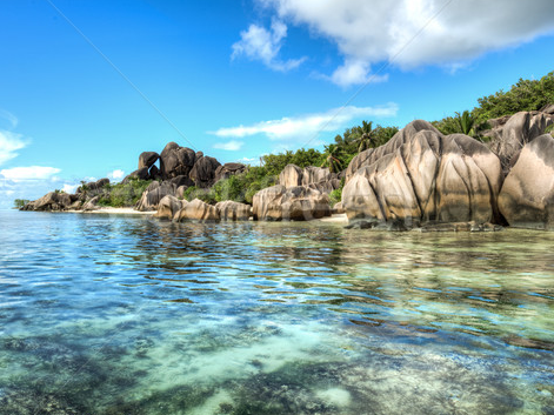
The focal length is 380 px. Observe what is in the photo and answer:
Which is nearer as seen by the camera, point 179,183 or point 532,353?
point 532,353

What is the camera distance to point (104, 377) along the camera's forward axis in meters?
2.86

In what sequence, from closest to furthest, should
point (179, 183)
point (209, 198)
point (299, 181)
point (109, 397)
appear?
point (109, 397)
point (299, 181)
point (209, 198)
point (179, 183)

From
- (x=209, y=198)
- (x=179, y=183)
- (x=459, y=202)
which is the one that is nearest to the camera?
(x=459, y=202)

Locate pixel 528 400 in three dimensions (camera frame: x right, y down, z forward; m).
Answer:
(1.64, 1.27, 2.65)

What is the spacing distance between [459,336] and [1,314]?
530cm

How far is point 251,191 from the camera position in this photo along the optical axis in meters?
45.8

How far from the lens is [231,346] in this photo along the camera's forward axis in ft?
11.9

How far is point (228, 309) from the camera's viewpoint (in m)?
4.97

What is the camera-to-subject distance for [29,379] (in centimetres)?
279

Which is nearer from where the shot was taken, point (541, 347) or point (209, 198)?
point (541, 347)

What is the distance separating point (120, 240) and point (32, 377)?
1341cm

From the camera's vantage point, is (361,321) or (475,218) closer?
(361,321)

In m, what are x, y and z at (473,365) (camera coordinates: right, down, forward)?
(1.58, 1.27, 3.23)

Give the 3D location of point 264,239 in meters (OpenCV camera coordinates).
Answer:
(-0.56, 1.31, 15.68)

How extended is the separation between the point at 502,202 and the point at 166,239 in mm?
16677

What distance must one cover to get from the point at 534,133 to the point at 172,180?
213 feet

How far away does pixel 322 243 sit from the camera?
13.7 metres

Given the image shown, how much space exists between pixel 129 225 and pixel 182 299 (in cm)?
2357

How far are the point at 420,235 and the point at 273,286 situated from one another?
11738mm

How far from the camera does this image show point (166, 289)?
619 centimetres

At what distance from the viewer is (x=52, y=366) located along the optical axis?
10.00ft

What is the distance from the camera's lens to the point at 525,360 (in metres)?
3.35
